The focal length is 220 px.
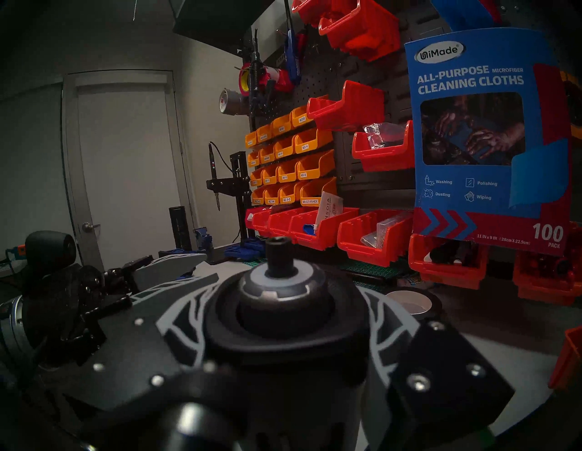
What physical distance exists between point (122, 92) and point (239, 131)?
1670 mm

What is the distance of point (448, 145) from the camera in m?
0.222

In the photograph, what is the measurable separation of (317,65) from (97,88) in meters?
2.328

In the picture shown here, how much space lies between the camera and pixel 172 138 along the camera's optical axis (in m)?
2.166

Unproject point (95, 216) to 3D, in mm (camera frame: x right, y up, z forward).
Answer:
(-1764, 71, 1800)

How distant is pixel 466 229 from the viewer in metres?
0.230

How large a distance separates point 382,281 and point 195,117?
1944 millimetres

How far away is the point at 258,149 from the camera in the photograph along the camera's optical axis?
2.810 ft

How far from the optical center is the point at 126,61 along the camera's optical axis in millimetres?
1780

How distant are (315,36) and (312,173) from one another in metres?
0.415

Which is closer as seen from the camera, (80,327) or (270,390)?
(270,390)

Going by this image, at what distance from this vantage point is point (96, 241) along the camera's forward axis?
5.962 ft

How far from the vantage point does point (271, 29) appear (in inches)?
33.44

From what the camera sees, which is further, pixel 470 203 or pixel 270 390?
pixel 470 203

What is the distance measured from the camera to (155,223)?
83.72 inches

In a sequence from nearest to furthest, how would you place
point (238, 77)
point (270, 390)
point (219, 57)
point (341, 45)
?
point (270, 390), point (341, 45), point (238, 77), point (219, 57)

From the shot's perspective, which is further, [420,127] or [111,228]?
[111,228]

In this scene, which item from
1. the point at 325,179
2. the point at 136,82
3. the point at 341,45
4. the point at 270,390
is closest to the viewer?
the point at 270,390

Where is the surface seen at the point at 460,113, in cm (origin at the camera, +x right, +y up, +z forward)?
(18.4, 11.7, 20.3)

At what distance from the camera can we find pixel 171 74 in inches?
81.34

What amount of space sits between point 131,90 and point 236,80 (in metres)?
1.547

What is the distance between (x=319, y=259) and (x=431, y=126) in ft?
1.576

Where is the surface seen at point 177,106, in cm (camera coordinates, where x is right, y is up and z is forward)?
(-115.4, 123.4, 215.4)
